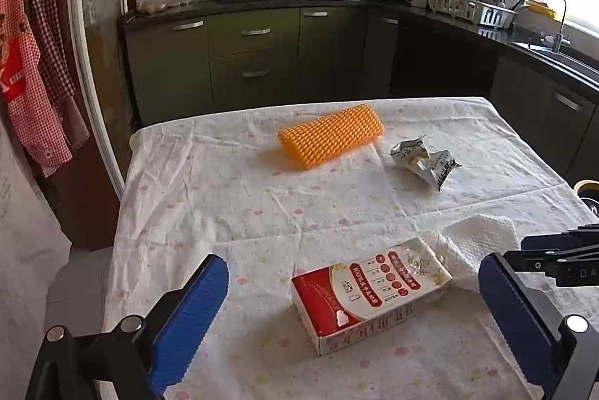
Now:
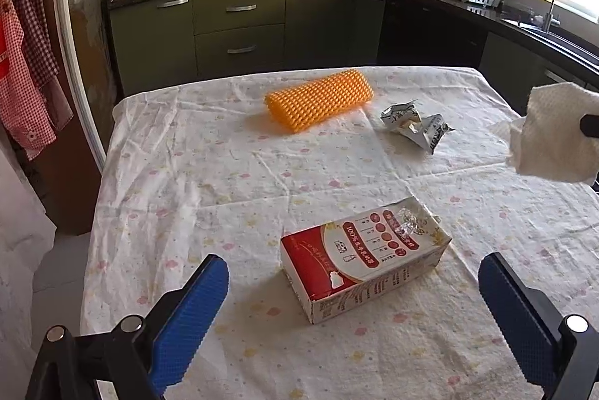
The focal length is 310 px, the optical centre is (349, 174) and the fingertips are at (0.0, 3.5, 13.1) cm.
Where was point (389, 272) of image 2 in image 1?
[391, 310]
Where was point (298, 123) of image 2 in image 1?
[310, 159]
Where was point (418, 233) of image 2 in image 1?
[420, 273]
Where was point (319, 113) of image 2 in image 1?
[331, 149]
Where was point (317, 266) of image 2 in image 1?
[324, 305]
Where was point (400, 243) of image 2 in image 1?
[403, 283]
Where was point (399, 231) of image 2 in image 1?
[403, 272]
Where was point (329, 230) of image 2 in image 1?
[336, 271]
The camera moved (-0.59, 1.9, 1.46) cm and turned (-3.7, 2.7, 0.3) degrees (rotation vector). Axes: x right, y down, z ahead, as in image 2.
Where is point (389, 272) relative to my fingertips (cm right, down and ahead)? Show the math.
Match in image 1: (391, 310)
Lens distortion: too large to triangulate
Depth: about 19.3 cm
Right of the camera: about 2.6 cm
Down from the camera: about 6.4 cm
From the fingertips = (right, down, depth) - fingertips = (2.6, 6.4, 19.3) - (0.0, 3.5, 13.1) = (2.6, 2.9, 6.2) cm
Between the fingers? no
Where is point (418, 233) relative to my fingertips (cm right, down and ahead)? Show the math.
Match in image 1: (420, 273)
Lens distortion: too large to triangulate
Depth: about 22.2 cm
Right of the camera: about 5.1 cm
Down from the camera: about 4.4 cm
From the fingertips = (right, down, depth) - fingertips = (5.1, 4.4, 22.2) - (0.0, 3.5, 13.1) = (5.1, 0.9, 9.1) cm
Between the fingers? no
